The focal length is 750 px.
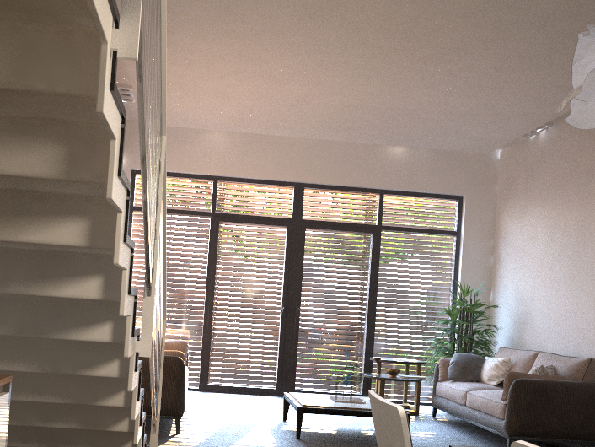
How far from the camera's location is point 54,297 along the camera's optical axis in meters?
2.67

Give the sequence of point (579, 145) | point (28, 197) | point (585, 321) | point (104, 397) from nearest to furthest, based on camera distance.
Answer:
point (28, 197) → point (104, 397) → point (585, 321) → point (579, 145)

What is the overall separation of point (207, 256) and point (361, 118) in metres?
2.84

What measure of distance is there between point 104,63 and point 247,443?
16.1 feet

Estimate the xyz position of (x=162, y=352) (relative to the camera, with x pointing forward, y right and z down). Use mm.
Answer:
(4678, -864, 824)

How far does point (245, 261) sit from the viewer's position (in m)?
10.1

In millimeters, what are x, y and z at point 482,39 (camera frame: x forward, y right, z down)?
(6245, 1467, -1456)

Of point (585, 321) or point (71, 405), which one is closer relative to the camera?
point (71, 405)

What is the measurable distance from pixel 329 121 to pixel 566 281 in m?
3.23

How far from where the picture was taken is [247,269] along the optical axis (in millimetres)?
10130

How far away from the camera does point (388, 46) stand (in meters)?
6.51

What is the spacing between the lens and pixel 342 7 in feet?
18.9

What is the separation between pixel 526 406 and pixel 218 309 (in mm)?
4538

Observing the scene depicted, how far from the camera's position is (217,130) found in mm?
9747

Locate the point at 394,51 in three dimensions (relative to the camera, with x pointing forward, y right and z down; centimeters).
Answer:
(660, 82, -145)

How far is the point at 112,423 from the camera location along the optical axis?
376 centimetres

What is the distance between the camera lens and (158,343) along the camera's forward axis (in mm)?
4218

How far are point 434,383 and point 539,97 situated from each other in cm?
346

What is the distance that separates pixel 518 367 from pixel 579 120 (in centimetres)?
645

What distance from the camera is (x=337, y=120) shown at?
8932mm

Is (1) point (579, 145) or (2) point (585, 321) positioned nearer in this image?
(2) point (585, 321)

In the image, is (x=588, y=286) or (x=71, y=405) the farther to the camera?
(x=588, y=286)

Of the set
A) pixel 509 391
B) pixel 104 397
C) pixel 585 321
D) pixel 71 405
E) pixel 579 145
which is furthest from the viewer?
pixel 579 145
